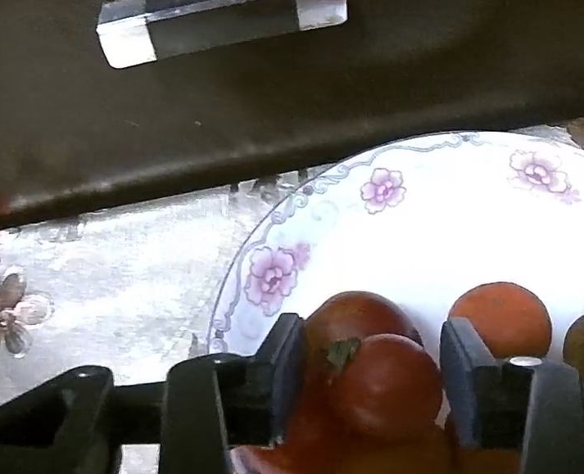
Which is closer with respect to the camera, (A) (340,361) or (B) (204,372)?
(B) (204,372)

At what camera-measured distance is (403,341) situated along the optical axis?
0.160 metres

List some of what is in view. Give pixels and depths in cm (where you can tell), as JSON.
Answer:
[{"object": "clear handle", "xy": [223, 13]}, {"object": "red tomato", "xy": [387, 385], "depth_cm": 15.1}, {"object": "orange", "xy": [500, 319], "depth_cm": 18.5}]

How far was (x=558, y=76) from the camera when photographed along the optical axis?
0.873 ft

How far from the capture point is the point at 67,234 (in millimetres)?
273

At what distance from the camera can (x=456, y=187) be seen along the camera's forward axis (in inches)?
9.59

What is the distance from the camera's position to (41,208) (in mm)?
278

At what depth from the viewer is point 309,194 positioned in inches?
9.27

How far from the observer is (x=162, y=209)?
27.5 cm

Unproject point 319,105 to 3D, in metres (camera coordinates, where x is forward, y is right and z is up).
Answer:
(0.262, 0.011, 0.057)

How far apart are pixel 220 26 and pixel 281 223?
0.076m

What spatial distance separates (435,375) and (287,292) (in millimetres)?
81

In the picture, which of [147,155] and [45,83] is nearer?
[45,83]

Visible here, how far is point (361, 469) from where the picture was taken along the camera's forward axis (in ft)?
0.524

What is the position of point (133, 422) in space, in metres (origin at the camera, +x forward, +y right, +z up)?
(0.097, -0.027, -0.031)

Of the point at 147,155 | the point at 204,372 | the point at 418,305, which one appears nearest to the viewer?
the point at 204,372

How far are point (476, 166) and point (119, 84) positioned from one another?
0.494 feet

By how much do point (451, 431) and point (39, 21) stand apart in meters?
0.205
